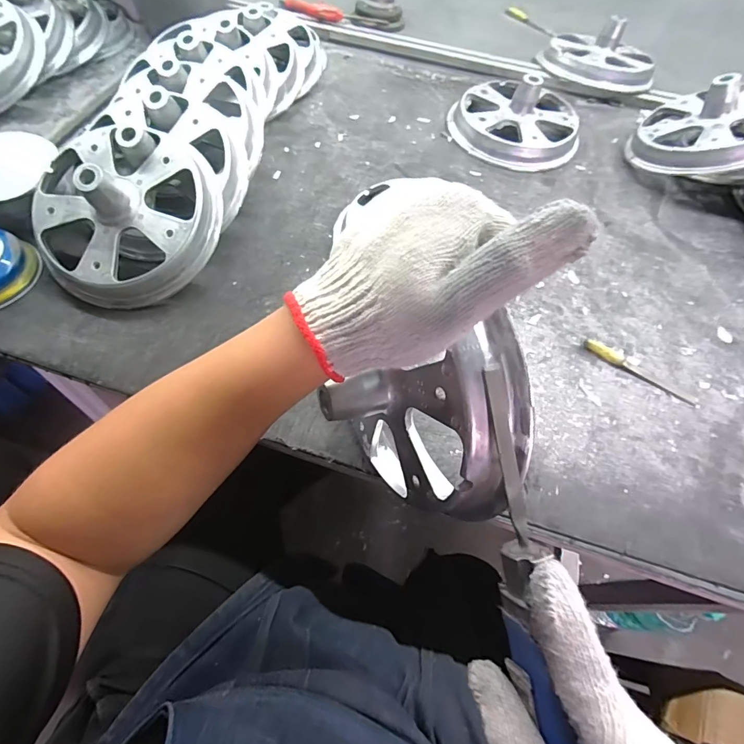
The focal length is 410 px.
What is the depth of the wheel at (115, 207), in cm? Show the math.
Edges: (30, 215), (224, 215)
Physical size ≈ 20.7 cm
Size in the image = 224 - 30 = 194 px
Distance = focal length · physical size / size in the image = 410 · 20.7 / 194 = 43.7 cm
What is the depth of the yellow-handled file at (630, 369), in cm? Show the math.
Edges: (583, 344), (697, 403)
Physical size ≈ 14.3 cm
Size in the image = √((697 - 583)² + (403 - 344)²) = 128 px
Distance = focal length · physical size / size in the image = 410 · 14.3 / 128 = 45.8 cm
